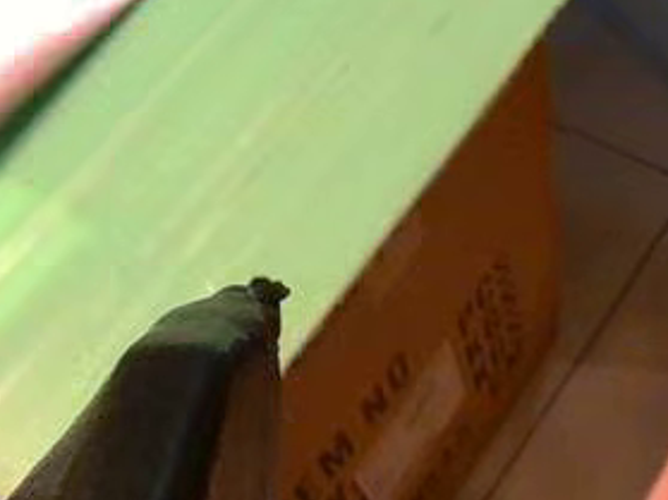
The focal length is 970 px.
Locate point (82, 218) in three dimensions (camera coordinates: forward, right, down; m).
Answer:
(0.242, -0.062, -0.008)

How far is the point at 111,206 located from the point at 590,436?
600 mm

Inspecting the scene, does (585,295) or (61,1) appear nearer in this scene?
(61,1)

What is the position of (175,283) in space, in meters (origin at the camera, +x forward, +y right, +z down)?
(0.226, -0.037, 0.008)

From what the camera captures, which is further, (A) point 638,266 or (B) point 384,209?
(A) point 638,266

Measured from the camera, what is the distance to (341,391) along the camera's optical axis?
1.608 ft

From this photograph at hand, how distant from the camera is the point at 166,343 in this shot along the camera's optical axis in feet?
0.263

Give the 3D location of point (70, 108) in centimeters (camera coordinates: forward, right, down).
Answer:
(26.1, -7.0, -3.8)

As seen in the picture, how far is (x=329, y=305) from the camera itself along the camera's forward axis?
215mm

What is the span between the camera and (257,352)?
8.7 cm

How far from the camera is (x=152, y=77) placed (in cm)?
26.0

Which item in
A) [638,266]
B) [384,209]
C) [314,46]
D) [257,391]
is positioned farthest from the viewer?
[638,266]

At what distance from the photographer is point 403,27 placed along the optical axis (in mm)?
249

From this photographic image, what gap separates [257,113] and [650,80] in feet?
2.330

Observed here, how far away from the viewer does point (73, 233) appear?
24.0 cm

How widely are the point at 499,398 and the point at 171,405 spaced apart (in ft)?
2.269

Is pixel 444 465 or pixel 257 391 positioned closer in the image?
pixel 257 391

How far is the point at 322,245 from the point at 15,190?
8.5 cm

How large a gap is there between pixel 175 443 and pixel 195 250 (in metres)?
0.162

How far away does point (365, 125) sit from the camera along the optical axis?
236 mm

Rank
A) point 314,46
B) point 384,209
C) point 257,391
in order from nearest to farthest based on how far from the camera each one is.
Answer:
point 257,391 < point 384,209 < point 314,46

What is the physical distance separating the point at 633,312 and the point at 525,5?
0.595m

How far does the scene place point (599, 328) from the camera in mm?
794
